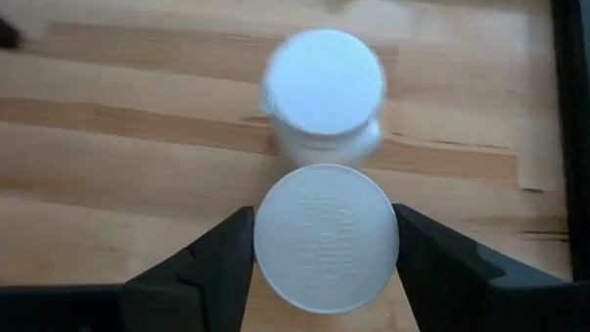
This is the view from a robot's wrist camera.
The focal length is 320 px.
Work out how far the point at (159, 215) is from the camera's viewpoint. 177 millimetres
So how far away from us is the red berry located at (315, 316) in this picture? I can't find the red berry in this picture.
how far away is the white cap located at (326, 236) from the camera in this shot 97 millimetres
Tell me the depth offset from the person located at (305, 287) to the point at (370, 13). This photo doesn't show any person.
